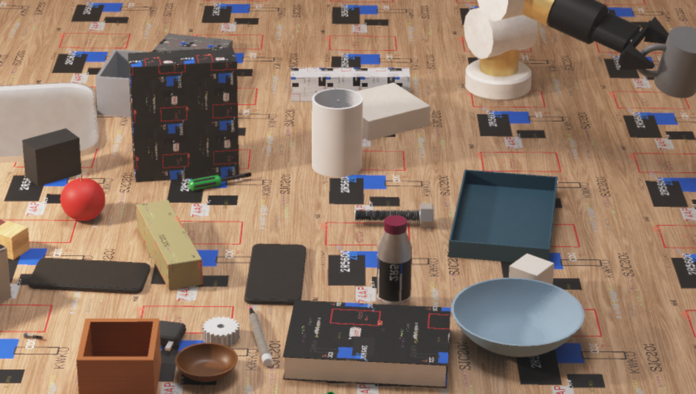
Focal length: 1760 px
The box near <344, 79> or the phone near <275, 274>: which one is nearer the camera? The phone is nearer.
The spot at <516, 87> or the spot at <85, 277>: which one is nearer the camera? The spot at <85, 277> is nearer.
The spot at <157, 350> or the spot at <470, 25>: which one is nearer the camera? The spot at <157, 350> is nearer.
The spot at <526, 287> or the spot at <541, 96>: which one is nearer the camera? The spot at <526, 287> is nearer.
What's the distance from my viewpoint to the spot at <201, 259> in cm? Looks like 239 centimetres.
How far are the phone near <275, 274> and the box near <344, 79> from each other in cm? 61 centimetres
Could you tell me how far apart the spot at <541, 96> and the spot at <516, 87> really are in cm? ~5 centimetres
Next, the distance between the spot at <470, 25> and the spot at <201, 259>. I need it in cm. My estimate is 79 centimetres.
